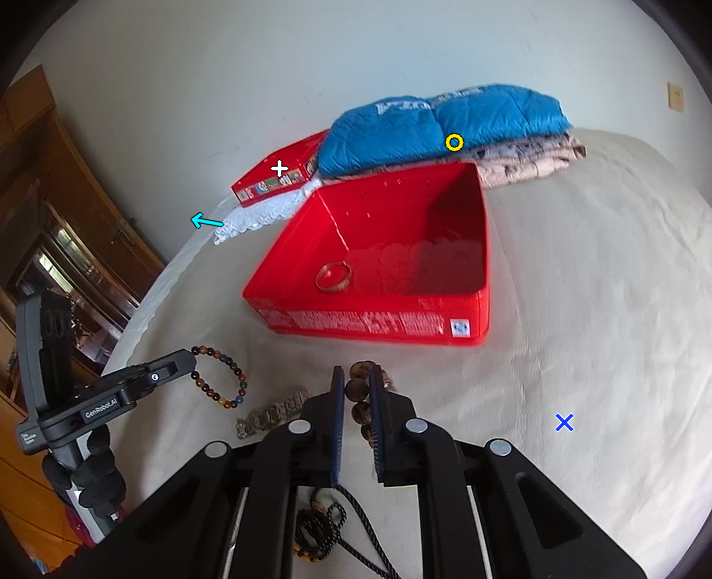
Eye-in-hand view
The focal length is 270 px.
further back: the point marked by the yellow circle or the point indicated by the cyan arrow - the point indicated by the cyan arrow
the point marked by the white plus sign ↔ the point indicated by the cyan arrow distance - 81 cm
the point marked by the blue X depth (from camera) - 15 cm
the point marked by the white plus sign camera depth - 54 cm
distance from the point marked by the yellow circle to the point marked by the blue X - 40 cm
